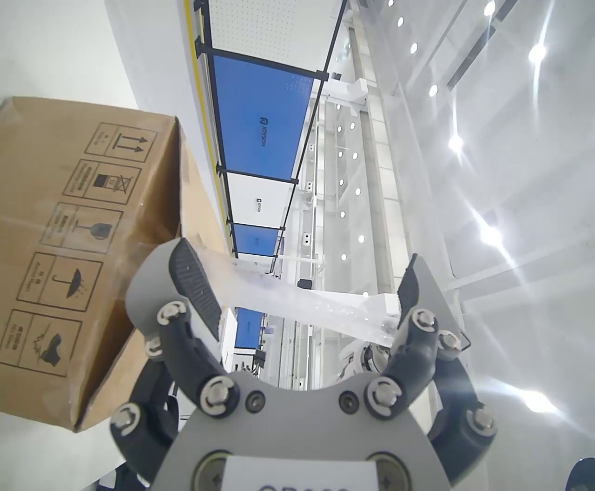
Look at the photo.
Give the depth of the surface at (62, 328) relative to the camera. 12.1 centimeters
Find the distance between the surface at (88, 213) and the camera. 13.6 centimeters
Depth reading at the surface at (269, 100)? 227.4 centimeters
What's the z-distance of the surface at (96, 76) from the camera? 27.0 centimeters
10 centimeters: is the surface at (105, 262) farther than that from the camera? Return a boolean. True
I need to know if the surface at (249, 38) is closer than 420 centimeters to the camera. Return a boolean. True
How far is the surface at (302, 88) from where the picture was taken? 216.1 centimeters
